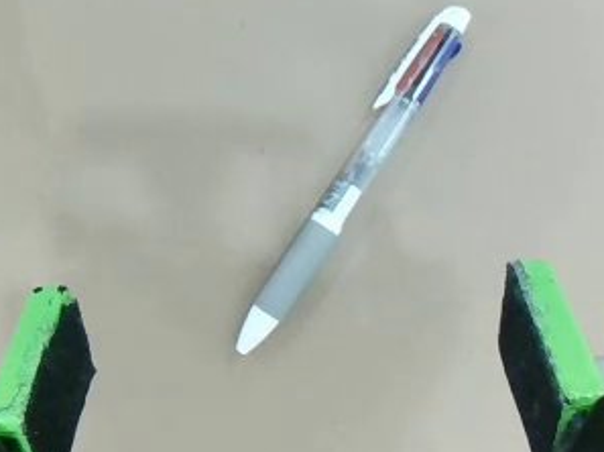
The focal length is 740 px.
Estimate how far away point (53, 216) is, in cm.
23.7
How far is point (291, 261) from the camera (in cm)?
23.9
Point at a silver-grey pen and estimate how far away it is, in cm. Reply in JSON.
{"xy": [363, 178], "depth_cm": 24.4}
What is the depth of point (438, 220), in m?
0.254
